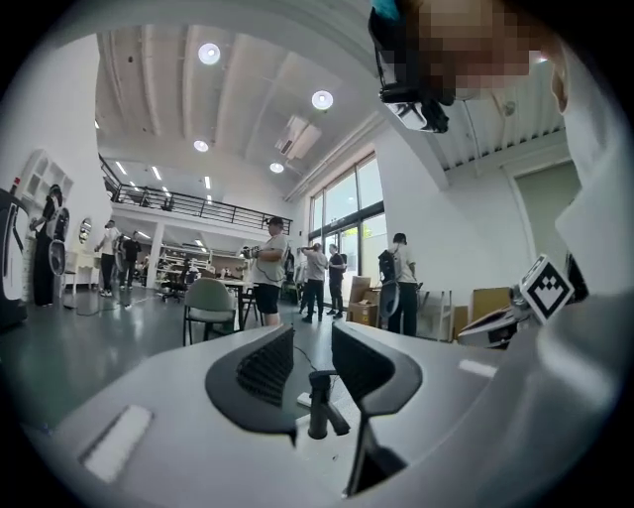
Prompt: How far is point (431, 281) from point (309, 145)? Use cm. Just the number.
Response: 525.9

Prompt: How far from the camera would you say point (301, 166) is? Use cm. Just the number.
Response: 583.4

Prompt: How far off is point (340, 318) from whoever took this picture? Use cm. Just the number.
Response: 323.1

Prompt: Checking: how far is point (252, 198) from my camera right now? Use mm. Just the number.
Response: 6364

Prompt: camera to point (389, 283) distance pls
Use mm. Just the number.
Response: 1827

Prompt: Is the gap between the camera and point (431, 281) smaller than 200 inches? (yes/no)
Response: Yes

